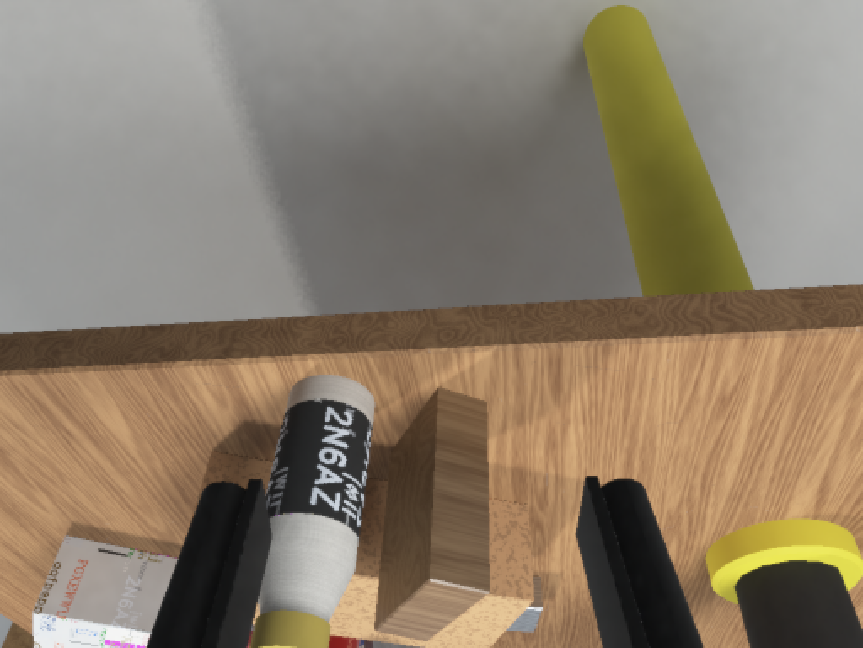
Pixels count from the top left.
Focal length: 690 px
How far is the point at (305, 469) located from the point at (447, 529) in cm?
around 6.6 centimeters
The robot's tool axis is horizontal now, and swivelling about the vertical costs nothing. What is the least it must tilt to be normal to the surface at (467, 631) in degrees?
around 90 degrees
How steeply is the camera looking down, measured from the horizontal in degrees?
around 43 degrees
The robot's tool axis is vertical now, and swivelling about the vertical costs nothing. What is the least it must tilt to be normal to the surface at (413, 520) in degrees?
around 90 degrees
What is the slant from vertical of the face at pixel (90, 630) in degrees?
around 88 degrees
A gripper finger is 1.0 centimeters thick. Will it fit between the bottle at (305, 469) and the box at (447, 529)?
yes
